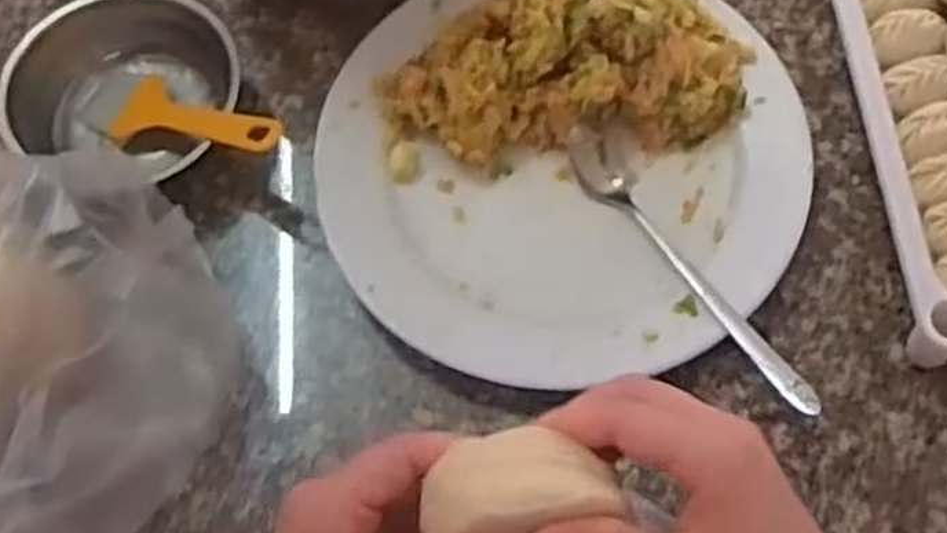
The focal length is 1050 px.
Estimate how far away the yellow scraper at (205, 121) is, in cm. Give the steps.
Opposite edges: (116, 115), (283, 127)
Actual span ≈ 8.6 cm
Span in the image = √((283 − 116)² + (127 − 115)²) = 167 px
Depth = focal length × actual span ÷ span in the image = 1050 × 8.6 ÷ 167 = 54.1 cm
